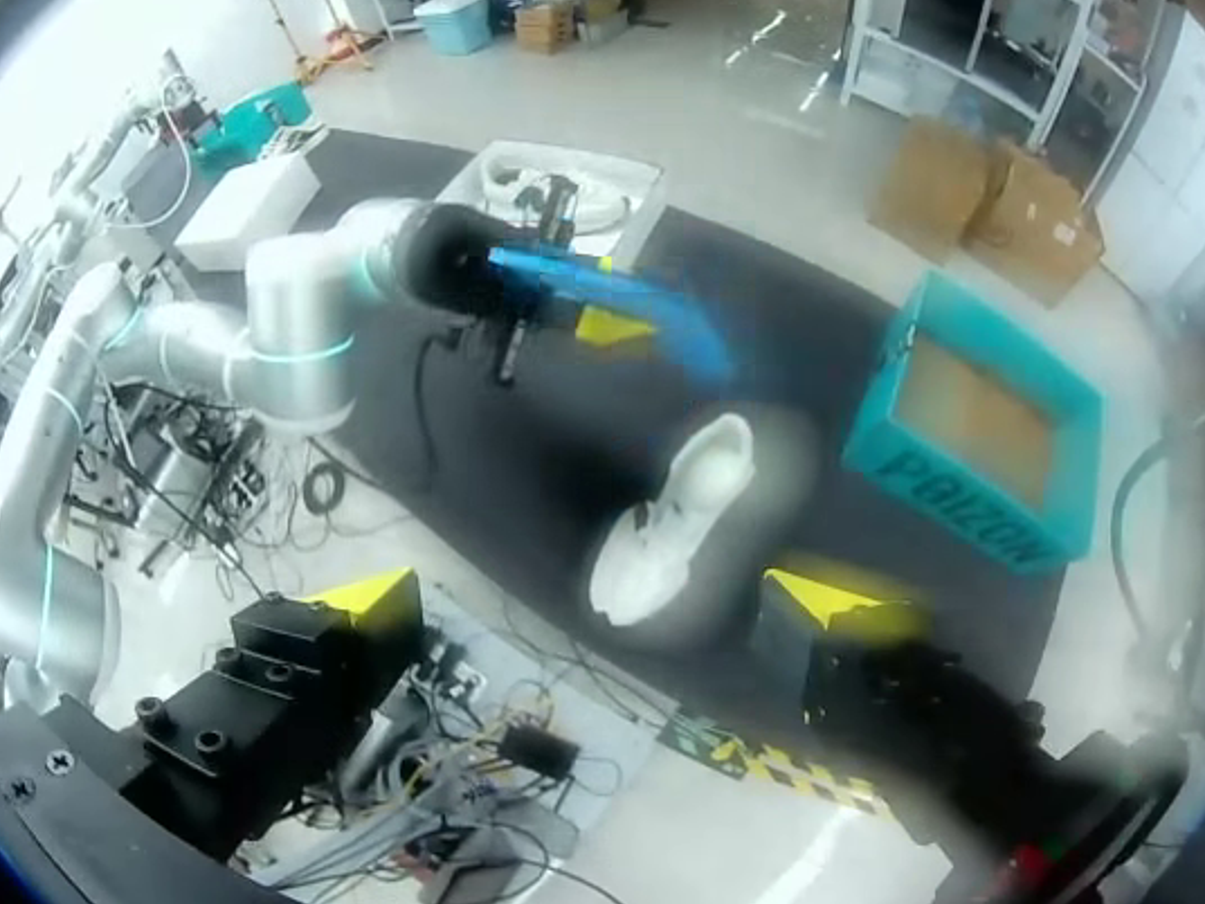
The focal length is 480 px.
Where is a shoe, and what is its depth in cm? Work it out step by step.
Pixel: (666, 520)
Opposite edges: (608, 620), (737, 414)
Size in pixels = sqrt((737 - 608)^2 + (620 - 414)^2) = 243 px
True size: about 28.6 cm
Distance from the camera = focal length * true size / size in pixels = 480 * 28.6 / 243 = 56.5 cm
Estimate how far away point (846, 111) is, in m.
2.11
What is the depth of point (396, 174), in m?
1.02
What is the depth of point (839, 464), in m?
0.61
